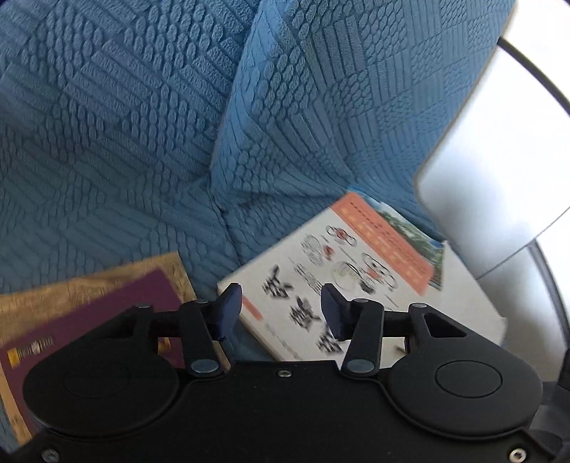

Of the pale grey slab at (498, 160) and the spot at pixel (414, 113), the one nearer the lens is the spot at pixel (414, 113).
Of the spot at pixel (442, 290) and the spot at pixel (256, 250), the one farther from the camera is the spot at pixel (442, 290).
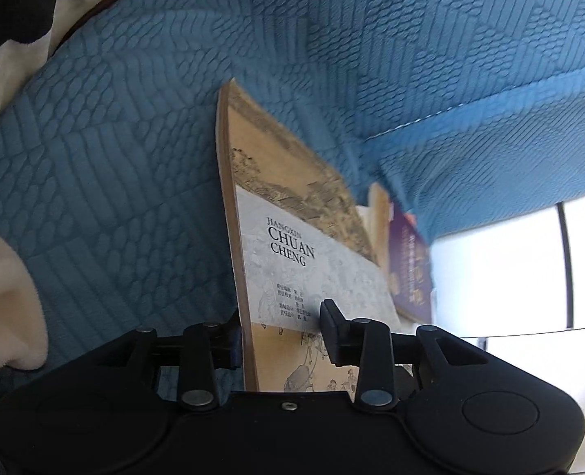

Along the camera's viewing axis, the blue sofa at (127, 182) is 5.0 inches out.
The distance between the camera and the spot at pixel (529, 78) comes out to 10.0 inches.
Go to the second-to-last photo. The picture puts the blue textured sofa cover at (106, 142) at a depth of 7.3 inches.
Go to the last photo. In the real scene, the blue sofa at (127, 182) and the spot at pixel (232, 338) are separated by 3.5 inches, point to point.
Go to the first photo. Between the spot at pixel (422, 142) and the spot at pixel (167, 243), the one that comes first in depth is the spot at pixel (167, 243).
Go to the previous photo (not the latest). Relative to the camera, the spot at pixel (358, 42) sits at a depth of 6.9 inches.
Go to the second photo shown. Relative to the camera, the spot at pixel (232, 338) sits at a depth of 3.8 inches.
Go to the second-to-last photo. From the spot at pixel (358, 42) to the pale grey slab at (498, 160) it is 14.4 inches.
